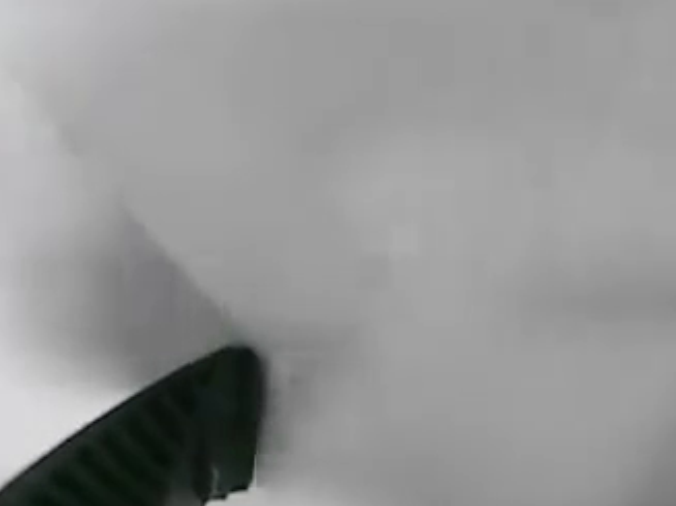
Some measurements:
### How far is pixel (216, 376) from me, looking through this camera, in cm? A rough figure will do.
15

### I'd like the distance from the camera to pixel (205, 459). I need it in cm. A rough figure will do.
15

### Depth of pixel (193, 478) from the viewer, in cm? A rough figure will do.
14

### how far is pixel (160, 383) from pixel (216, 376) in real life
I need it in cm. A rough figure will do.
1

